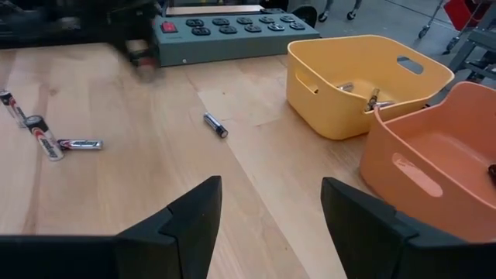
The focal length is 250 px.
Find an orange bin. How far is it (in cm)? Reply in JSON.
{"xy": [421, 166], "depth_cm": 19.7}
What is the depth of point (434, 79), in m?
0.345
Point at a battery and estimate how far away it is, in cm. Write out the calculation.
Pixel: (36, 125)
Edges: (30, 116), (59, 159)
Span in the image = √((59 - 30)² + (159 - 116)²) = 52 px
Real span ≈ 4.9 cm
Depth = focal length · real span / span in the image = 250 · 4.9 / 52 = 23.6 cm
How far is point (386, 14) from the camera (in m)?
3.751
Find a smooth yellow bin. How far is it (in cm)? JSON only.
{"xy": [336, 61], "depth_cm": 39.6}
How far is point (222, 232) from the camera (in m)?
0.215
